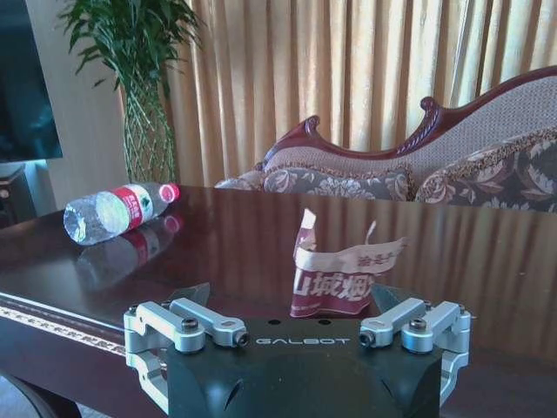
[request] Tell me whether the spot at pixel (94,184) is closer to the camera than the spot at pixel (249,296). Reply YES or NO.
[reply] NO
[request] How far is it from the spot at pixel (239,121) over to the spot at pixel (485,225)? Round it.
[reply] 2.3 m
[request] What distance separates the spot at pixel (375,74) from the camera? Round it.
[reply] 2.1 m
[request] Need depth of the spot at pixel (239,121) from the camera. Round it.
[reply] 2.6 m
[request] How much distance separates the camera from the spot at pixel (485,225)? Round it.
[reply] 0.5 m
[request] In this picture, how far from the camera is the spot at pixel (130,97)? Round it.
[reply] 2.0 m
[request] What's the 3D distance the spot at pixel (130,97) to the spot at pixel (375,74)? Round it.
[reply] 1.5 m
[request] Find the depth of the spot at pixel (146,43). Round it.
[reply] 1.8 m
